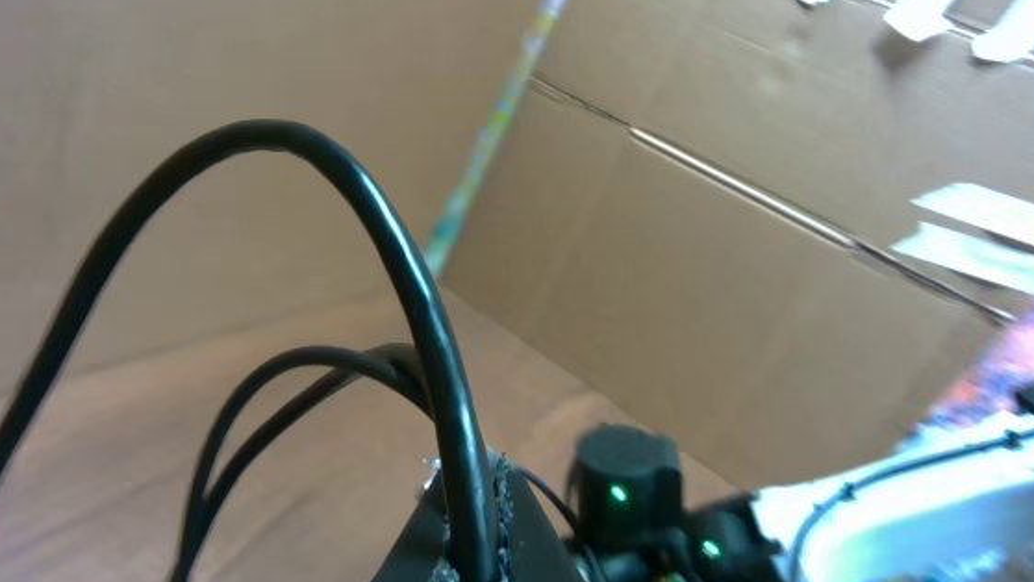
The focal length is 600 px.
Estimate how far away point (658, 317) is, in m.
1.032
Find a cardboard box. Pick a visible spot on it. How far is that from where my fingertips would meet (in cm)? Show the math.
Where the fingertips would meet: pixel (483, 496), depth: about 9.5 cm
Cardboard box: pixel (740, 125), depth: about 92.5 cm
Ahead = object depth - fingertip depth = 92.5 - 9.5 = 83.0 cm
Right of the fingertips: about 38.8 cm
Down from the fingertips: about -27.7 cm
Distance = sqrt(ahead^2 + right^2 + down^2) = sqrt(83.0^2 + 38.8^2 + (-27.7)^2) = 95.7 cm
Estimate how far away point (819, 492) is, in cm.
40.4
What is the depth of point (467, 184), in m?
1.133
